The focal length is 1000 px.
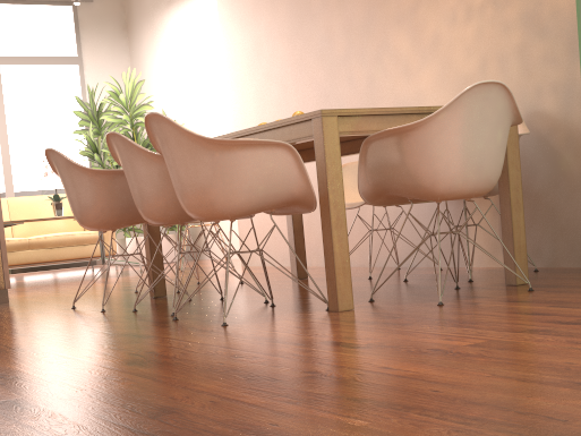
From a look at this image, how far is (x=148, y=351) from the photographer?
10.8 feet

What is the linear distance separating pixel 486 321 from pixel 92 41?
972 centimetres

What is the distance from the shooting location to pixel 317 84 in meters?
7.30

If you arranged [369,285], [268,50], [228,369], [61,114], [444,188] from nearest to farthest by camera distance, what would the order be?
[228,369]
[444,188]
[369,285]
[268,50]
[61,114]

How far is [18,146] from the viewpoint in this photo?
11.7 m

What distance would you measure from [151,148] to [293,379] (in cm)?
898

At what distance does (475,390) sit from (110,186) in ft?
11.0

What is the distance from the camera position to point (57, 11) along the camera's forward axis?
39.4ft

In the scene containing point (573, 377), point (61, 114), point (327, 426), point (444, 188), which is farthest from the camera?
point (61, 114)

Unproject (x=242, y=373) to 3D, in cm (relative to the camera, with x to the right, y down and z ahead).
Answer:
(-13, 41, 264)

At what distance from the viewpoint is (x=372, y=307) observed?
161 inches

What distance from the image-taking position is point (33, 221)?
855 cm

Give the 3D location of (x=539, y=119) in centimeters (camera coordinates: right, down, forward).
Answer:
(133, -52, 536)

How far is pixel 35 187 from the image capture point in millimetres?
11768

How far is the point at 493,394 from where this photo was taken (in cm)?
204

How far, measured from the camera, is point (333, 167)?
4.02 metres

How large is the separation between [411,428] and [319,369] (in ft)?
2.60

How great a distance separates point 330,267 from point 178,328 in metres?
0.66

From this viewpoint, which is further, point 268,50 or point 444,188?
point 268,50

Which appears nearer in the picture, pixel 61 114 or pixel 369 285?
pixel 369 285

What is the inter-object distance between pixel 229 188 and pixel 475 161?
99 cm

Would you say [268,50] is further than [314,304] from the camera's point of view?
Yes

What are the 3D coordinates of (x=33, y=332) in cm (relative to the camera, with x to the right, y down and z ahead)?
(-111, 50, 432)
